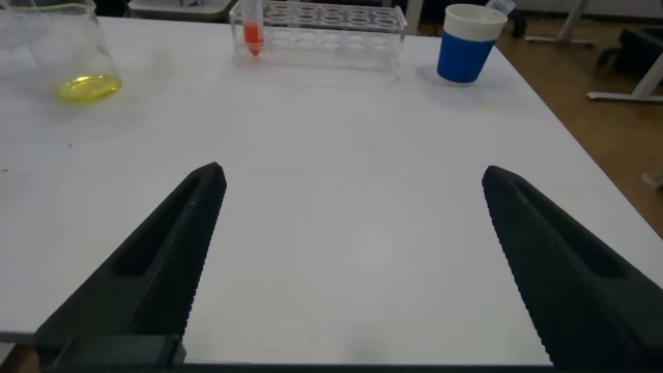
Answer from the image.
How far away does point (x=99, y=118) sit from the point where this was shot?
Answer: about 0.389 metres
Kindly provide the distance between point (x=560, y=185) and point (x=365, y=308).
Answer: about 0.250 metres
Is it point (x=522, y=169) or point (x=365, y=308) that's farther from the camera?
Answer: point (x=522, y=169)
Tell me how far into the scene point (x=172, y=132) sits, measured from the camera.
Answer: about 0.376 metres
